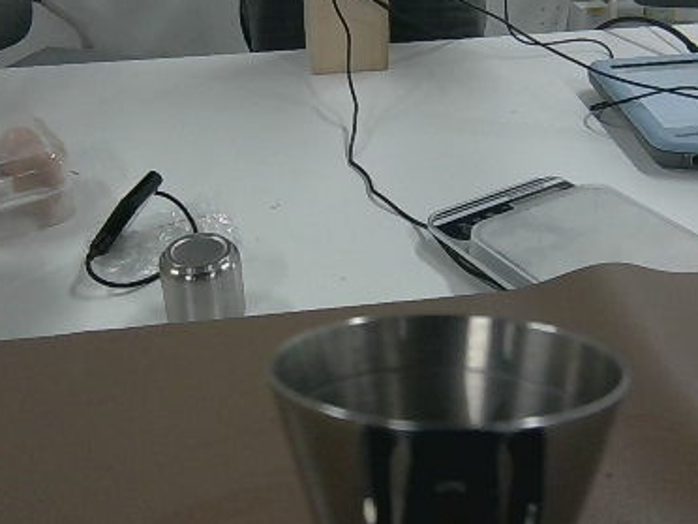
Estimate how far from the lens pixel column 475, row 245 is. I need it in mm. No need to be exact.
653 mm
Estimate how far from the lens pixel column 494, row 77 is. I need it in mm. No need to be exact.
1011 mm
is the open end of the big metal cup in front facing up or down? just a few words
facing up
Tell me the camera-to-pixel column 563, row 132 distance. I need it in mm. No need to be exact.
887 mm
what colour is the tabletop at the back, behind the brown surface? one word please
white
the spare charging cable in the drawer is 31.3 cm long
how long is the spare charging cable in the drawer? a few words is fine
31.3 cm
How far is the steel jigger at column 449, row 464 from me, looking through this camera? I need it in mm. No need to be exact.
183 mm
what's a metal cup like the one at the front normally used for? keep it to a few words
holding or pouring liquids
